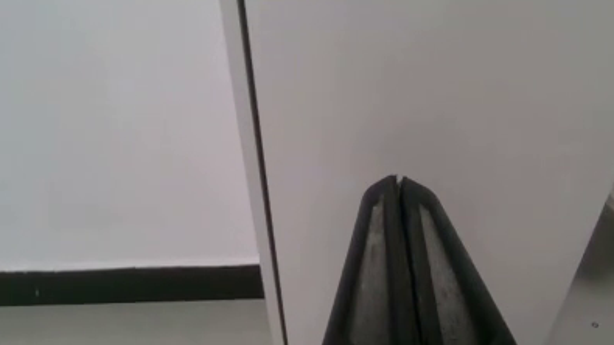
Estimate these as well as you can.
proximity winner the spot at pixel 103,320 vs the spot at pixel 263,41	spot at pixel 263,41
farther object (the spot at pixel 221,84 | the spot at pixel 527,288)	spot at pixel 221,84
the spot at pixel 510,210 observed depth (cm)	32.4
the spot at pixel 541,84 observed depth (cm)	27.2
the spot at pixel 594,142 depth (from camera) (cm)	29.5
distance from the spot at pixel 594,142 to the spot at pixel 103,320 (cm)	66.9
